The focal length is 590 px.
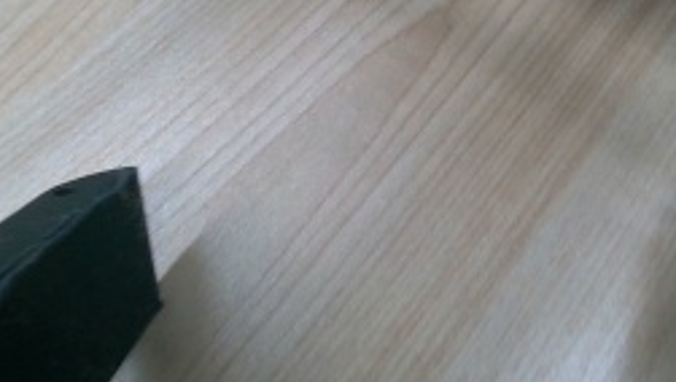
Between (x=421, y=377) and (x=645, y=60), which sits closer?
(x=421, y=377)

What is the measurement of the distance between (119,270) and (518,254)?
0.063 meters

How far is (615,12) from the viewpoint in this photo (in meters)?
0.119

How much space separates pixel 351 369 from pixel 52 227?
0.048 meters

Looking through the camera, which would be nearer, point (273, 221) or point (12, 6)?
point (273, 221)

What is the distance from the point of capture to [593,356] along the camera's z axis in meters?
0.091

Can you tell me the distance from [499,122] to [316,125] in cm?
3.5

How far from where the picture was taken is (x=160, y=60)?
0.393 ft

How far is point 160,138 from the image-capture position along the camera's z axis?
11.2 centimetres

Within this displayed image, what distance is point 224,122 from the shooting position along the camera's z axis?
0.113 meters

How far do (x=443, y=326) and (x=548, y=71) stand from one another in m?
0.056

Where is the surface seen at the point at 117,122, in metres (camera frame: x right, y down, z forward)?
(-0.041, -0.013, 0.114)

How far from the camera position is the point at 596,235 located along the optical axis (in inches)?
3.90

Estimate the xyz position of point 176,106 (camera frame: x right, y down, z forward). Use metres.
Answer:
(-0.030, -0.016, 0.115)

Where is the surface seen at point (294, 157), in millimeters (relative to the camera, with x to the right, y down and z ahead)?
(-8, -6, 109)

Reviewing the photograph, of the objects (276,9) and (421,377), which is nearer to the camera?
(421,377)

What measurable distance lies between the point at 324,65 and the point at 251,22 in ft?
0.060

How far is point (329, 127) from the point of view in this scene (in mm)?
111

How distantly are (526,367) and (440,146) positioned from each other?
4.2cm

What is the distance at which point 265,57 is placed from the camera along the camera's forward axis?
0.119m

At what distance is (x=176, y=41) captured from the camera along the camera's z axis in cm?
12.1
